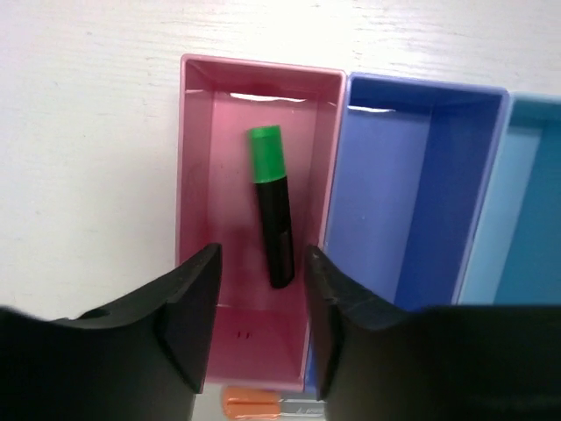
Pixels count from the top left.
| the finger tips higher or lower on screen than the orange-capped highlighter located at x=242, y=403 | higher |
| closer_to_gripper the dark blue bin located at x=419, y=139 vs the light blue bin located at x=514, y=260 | dark blue bin |
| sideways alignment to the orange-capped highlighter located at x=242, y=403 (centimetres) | left: 2.0 |
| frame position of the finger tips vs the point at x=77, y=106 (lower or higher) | lower |
